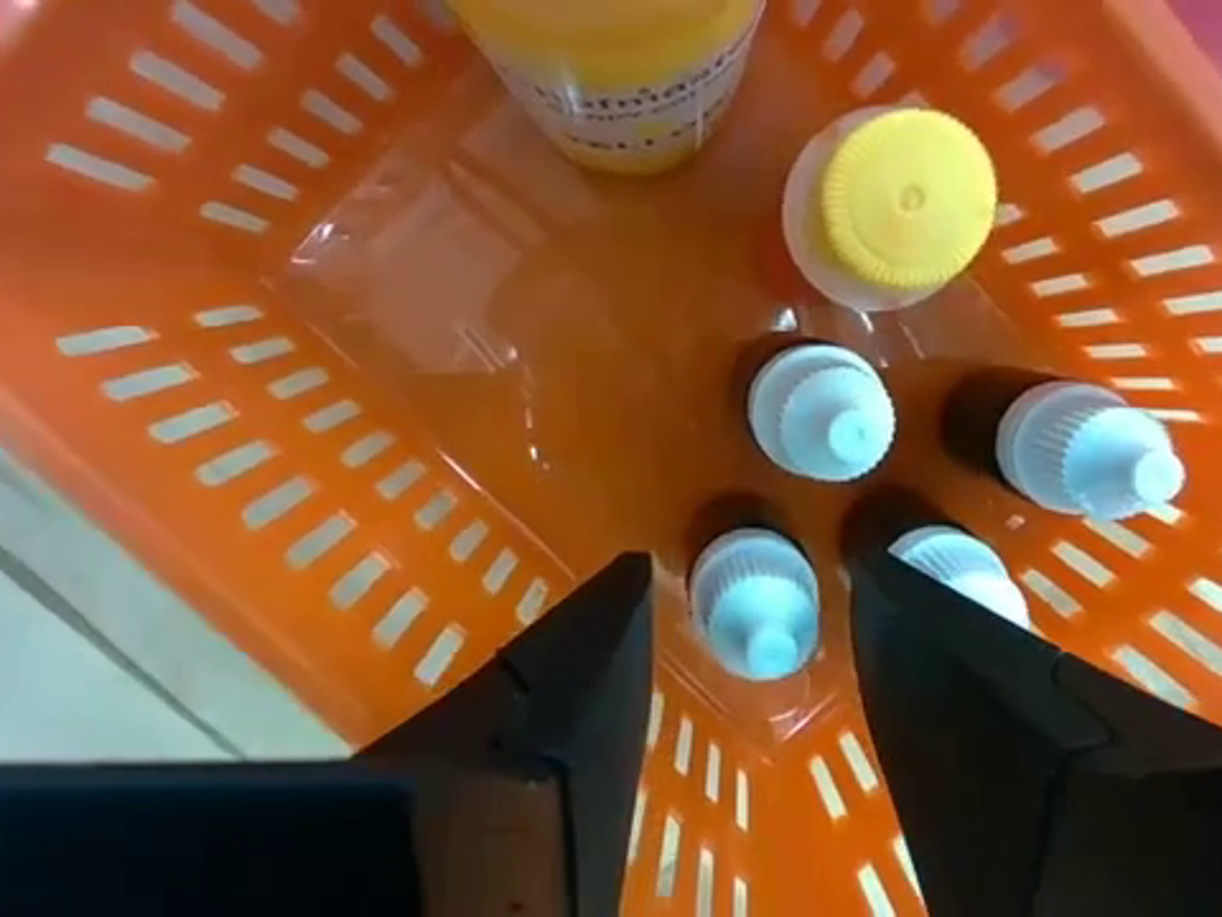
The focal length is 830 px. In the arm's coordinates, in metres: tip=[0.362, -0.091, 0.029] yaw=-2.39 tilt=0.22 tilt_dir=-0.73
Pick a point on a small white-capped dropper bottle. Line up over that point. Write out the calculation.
Small white-capped dropper bottle: at (754, 607)
Going straight down, the gripper lands at: (768, 596)
Offset right in the picture ≈ -0.002 m
Offset up in the picture ≈ 0.001 m
Picture right, in the arm's axes = (cos(yaw), sin(yaw)) = (cos(-2.39), sin(-2.39)) = (-0.731, -0.683)
Picture up, in the arm's axes = (-sin(yaw), cos(yaw)) = (0.683, -0.731)
Move = offset right × picture right + offset up × picture up = -0.002 × (-0.731, -0.683) + 0.001 × (0.683, -0.731) = (0.002, 0.001) m
Goal = tip + move = (0.362, -0.091) + (0.002, 0.001) = (0.364, -0.090) m
Length of the move = √(0.002² + 0.001²) = 0.002 m
Lined up before moving (within 0.02 m)? 0.002 < 0.02, so yes
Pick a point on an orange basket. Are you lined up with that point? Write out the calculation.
Orange basket: at (263, 309)
Going straight down, the gripper lands at: (768, 596)
Offset right in the picture ≈ -0.078 m
Offset up in the picture ≈ 0.038 m
Picture right, in the arm's axes = (cos(yaw), sin(yaw)) = (cos(-2.39), sin(-2.39)) = (-0.731, -0.683)
Picture up, in the arm's axes = (-sin(yaw), cos(yaw)) = (0.683, -0.731)
Move = offset right × picture right + offset up × picture up = -0.078 × (-0.731, -0.683) + 0.038 × (0.683, -0.731) = (0.083, 0.025) m
Goal = tip + move = (0.362, -0.091) + (0.083, 0.025) = (0.445, -0.066) m
Length of the move = √(0.083² + 0.025²) = 0.087 m
Lined up (within 0.02 m)? 0.087 ≥ 0.02, so no
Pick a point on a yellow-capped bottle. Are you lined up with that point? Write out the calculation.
Yellow-capped bottle: at (894, 202)
Going straight down, the gripper lands at: (768, 596)
Offset right in the picture ≈ 0.008 m
Offset up in the picture ≈ 0.046 m
Picture right, in the arm's axes = (cos(yaw), sin(yaw)) = (cos(-2.39), sin(-2.39)) = (-0.731, -0.683)
Picture up, in the arm's axes = (-sin(yaw), cos(yaw)) = (0.683, -0.731)
Move = offset right × picture right + offset up × picture up = 0.008 × (-0.731, -0.683) + 0.046 × (0.683, -0.731) = (0.026, -0.039) m
Goal = tip + move = (0.362, -0.091) + (0.026, -0.039) = (0.388, -0.130) m
Length of the move = √(0.026² + (-0.039)²) = 0.047 m
Lined up (within 0.02 m)? 0.047 ≥ 0.02, so no
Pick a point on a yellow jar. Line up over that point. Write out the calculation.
Yellow jar: at (604, 64)
Going straight down, the gripper lands at: (768, 596)
Offset right in the picture ≈ -0.017 m
Offset up in the picture ≈ 0.057 m
Picture right, in the arm's axes = (cos(yaw), sin(yaw)) = (cos(-2.39), sin(-2.39)) = (-0.731, -0.683)
Picture up, in the arm's axes = (-sin(yaw), cos(yaw)) = (0.683, -0.731)
Move = offset right × picture right + offset up × picture up = -0.017 × (-0.731, -0.683) + 0.057 × (0.683, -0.731) = (0.051, -0.030) m
Goal = tip + move = (0.362, -0.091) + (0.051, -0.030) = (0.413, -0.121) m
Length of the move = √(0.051² + (-0.030)²) = 0.059 m
Lined up before moving (within 0.02 m)? 0.059 ≥ 0.02, so no
